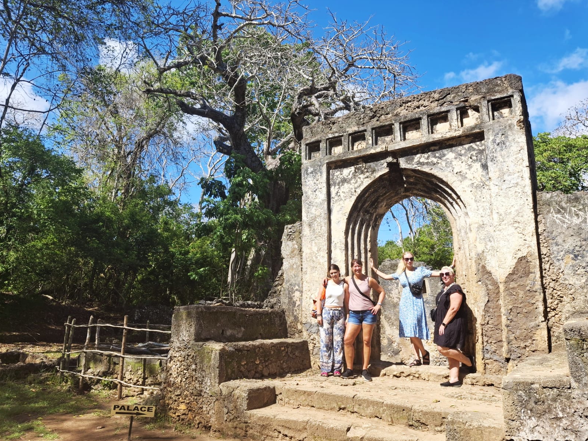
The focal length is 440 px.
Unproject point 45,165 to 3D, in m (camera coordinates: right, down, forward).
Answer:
(-7.48, -1.66, 13.23)

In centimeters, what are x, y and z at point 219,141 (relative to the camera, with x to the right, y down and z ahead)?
(-289, -307, 1708)

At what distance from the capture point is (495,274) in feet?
18.5

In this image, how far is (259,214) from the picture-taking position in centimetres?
1354

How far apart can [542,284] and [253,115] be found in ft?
51.0

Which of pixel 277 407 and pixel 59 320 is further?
pixel 59 320

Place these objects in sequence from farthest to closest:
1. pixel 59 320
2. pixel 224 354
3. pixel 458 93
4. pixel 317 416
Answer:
pixel 59 320 > pixel 458 93 > pixel 224 354 > pixel 317 416

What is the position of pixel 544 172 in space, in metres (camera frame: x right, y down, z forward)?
(9.21, -1.77, 16.20)

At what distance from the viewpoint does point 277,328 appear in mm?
6884

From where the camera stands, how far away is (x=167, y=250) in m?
16.6

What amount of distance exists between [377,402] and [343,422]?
40 centimetres

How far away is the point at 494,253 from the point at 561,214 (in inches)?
35.4

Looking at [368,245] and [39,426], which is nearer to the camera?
[39,426]

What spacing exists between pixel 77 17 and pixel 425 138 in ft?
26.6

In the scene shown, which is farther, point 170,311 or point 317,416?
point 170,311

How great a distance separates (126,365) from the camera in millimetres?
7310

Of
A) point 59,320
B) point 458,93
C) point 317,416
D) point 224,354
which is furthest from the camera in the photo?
point 59,320

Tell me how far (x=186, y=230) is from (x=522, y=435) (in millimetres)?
18559

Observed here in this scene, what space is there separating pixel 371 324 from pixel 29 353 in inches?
323

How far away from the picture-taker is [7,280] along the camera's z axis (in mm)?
13086

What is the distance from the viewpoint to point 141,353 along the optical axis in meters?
8.95

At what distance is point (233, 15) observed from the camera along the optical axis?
14.5m

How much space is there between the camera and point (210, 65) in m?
14.9
